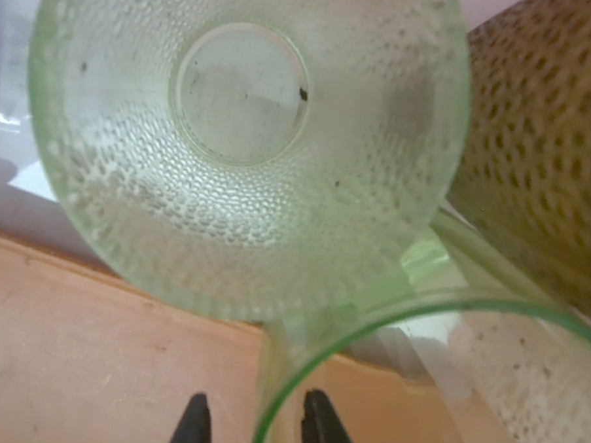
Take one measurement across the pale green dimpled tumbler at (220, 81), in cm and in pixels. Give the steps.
Physical size ~ 7.2 cm
Edge pixels: (29, 81), (468, 81)
Size in the image = 468 - 29 = 439 px
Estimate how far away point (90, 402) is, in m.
0.161
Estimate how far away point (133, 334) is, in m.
0.158
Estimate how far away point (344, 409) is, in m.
0.167
